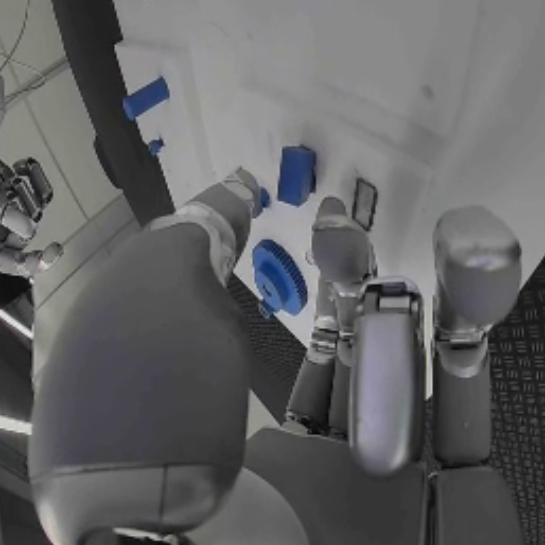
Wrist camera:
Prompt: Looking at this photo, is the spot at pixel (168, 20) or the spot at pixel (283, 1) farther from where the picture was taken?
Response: spot at pixel (168, 20)

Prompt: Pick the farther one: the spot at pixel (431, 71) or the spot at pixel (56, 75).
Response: spot at pixel (56, 75)

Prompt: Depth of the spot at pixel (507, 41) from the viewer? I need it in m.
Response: 0.061

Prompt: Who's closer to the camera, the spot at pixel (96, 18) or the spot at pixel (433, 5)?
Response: spot at pixel (433, 5)

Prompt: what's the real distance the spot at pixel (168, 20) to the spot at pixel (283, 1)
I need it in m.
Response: 0.136

